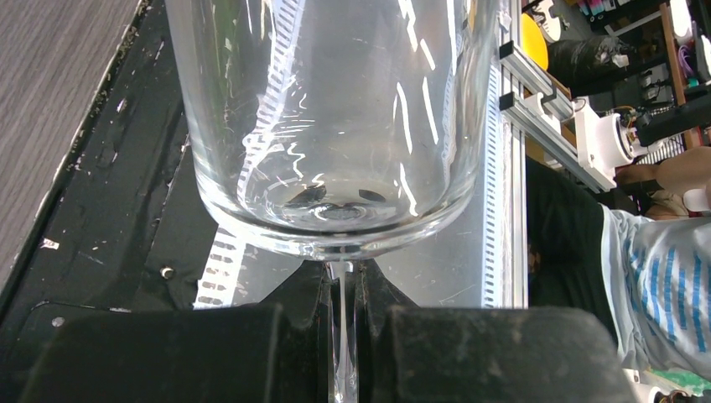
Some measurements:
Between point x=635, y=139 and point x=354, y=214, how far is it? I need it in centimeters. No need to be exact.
Around 84 cm, point to point.
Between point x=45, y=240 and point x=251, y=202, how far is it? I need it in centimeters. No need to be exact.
Around 21 cm, point to point.
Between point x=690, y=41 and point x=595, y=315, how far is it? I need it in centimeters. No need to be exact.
Around 234 cm, point to point.
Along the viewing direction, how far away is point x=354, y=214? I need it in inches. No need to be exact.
Around 4 in.
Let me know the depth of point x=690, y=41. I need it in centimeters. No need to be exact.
Around 214 cm.
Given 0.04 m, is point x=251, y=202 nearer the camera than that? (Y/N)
N
